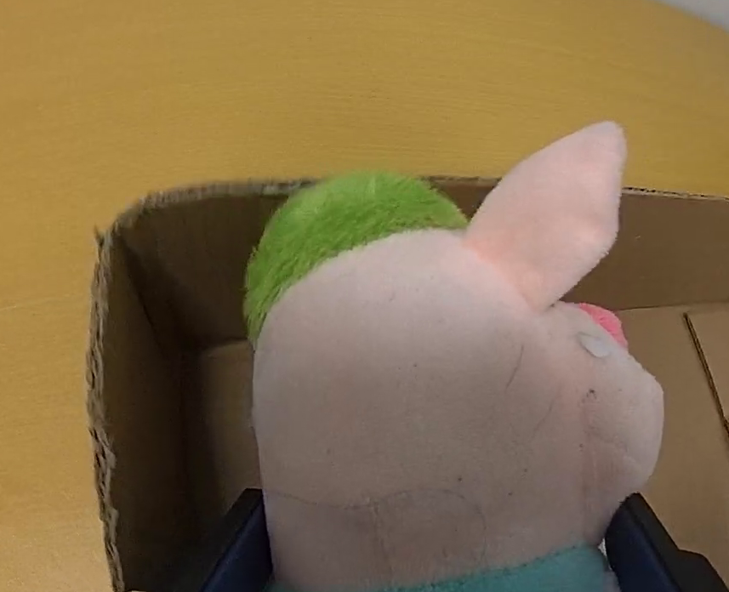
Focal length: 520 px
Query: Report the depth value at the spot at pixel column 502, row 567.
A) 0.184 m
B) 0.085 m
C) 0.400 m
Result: B
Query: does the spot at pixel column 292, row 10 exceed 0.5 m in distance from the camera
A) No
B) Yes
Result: A
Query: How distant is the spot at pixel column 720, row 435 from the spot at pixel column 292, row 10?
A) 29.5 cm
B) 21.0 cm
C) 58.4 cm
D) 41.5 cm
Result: D
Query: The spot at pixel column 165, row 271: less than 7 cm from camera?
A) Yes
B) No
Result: B
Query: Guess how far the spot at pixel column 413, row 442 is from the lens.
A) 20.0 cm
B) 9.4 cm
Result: B
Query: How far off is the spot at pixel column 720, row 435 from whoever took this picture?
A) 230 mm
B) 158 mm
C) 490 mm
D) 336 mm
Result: A
